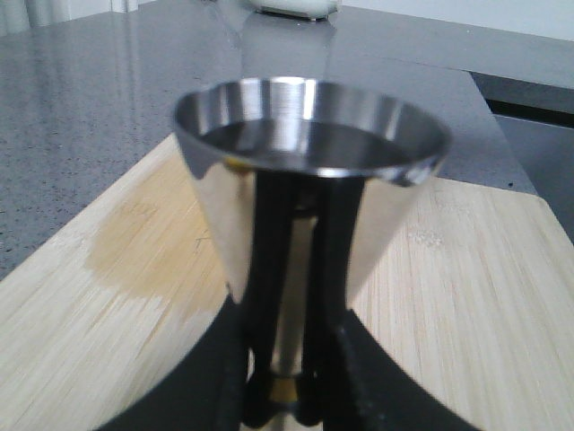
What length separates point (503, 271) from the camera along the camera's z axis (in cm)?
23.6

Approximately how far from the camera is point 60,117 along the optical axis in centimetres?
38.6

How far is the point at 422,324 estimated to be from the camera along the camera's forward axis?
19.7 centimetres

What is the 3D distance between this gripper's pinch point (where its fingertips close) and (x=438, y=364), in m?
0.094

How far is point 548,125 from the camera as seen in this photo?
73.7cm

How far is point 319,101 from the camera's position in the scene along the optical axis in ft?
0.362

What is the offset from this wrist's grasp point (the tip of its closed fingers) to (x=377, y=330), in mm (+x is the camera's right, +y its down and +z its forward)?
(39, 24, 74)

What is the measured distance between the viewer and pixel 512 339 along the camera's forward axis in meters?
0.194

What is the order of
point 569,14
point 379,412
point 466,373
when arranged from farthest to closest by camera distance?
point 569,14 > point 466,373 > point 379,412

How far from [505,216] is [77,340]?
252 millimetres

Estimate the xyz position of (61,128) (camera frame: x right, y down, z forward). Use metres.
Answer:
(-0.185, -0.056, 0.366)

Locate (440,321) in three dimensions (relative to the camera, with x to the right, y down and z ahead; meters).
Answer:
(0.069, 0.055, 0.199)

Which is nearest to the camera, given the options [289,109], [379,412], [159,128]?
[379,412]

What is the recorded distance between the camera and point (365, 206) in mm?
66

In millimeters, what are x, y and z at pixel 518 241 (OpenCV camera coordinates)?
(137, 26, 263)

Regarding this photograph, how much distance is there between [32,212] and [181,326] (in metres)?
0.143

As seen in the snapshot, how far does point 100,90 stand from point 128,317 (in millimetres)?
336

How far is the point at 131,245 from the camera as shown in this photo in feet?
0.729

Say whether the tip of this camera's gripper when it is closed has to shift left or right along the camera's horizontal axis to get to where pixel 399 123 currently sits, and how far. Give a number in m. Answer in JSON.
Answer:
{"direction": "right", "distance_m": 0.026}

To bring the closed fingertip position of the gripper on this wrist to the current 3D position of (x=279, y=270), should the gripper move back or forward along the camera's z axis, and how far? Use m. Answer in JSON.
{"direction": "back", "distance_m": 0.044}

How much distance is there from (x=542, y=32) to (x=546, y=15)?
0.043m

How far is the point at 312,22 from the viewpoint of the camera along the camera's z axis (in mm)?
932

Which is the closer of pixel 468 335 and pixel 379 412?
pixel 379 412

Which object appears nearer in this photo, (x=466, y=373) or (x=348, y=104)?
(x=348, y=104)

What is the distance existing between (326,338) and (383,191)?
3.5 centimetres

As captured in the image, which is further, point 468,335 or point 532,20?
point 532,20

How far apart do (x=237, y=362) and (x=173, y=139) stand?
0.899 feet
